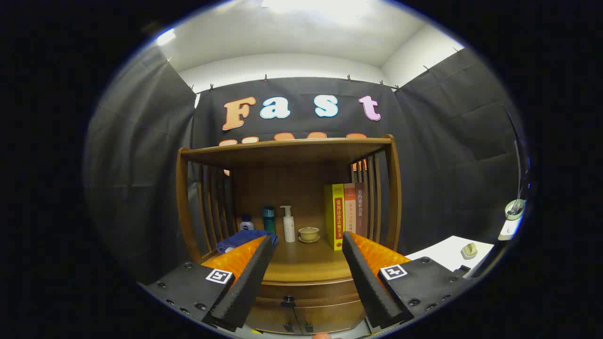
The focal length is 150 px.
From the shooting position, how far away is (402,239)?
99.5 cm

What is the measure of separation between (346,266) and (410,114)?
5.205ft

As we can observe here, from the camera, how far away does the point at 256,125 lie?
3.400 ft

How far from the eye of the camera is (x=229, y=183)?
653 millimetres

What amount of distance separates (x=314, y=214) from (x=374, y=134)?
90.0cm

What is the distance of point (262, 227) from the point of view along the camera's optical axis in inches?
25.95

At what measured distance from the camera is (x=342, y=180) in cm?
69.6

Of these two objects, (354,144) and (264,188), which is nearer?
(354,144)

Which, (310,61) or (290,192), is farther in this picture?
(310,61)

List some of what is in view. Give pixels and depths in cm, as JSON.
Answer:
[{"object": "saucer", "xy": [309, 240], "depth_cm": 58.7}]

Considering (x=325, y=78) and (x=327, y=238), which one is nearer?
(x=327, y=238)

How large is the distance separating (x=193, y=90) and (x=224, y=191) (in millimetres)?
1496

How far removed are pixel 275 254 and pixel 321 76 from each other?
5.572 ft

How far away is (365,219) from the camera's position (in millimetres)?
506

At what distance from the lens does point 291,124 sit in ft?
3.493

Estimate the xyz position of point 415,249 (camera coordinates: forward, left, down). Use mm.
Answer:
(985, -1008, 777)

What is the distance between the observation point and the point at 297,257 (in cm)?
46.1

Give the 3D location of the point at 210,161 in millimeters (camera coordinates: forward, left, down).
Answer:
(435, 310, -54)
